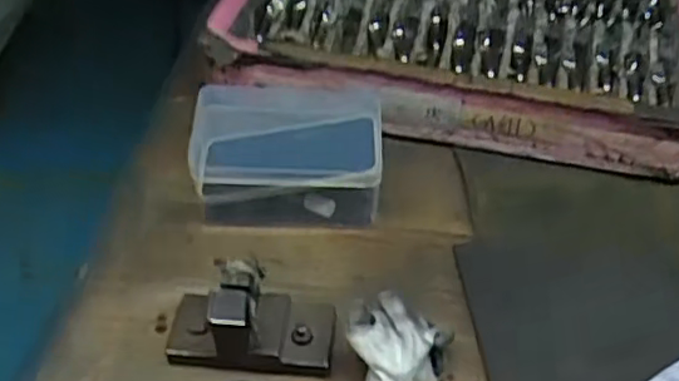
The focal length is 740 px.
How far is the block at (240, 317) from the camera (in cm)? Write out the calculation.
Edges: (175, 310), (336, 325)
True span ≈ 13.1 cm
Span in pixels = √((336 − 175)² + (325 − 310)²) = 162 px
Distance from the camera = focal length × true span ÷ span in pixels = 740 × 13.1 ÷ 162 = 59.8 cm
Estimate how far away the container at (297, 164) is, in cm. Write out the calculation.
Edges: (188, 156), (383, 156)
True span ≈ 19.5 cm
Span in pixels = 383 − 188 = 195 px
Distance from the camera = focal length × true span ÷ span in pixels = 740 × 19.5 ÷ 195 = 74.0 cm
